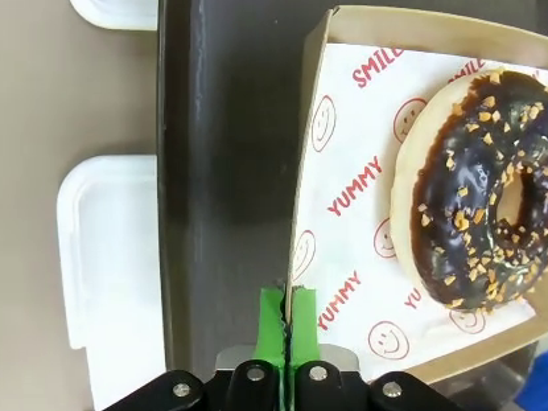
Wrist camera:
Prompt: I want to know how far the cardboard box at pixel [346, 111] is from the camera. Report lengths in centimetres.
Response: approx. 14.9 centimetres

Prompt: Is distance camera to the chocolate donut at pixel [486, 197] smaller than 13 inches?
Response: yes

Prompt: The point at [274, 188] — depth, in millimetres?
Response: approx. 196 millimetres

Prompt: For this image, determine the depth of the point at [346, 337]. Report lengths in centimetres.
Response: approx. 16.8 centimetres

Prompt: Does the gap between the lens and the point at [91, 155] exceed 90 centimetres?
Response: no

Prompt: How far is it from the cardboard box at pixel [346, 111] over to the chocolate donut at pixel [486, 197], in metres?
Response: approx. 0.054 metres

